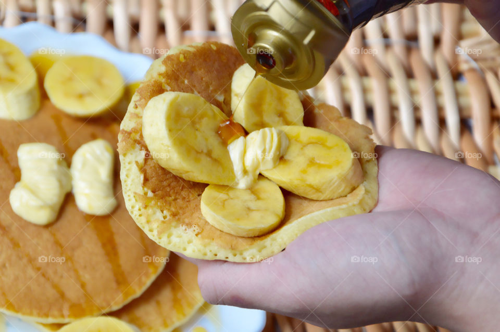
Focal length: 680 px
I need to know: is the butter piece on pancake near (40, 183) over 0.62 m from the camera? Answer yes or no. no
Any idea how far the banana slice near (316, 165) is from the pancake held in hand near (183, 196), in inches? I'd say 2.1 in.
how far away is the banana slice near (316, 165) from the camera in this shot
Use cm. About 26.6 cm from the camera.
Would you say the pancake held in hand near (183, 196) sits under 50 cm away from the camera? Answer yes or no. yes
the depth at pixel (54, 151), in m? That's 0.326 m.
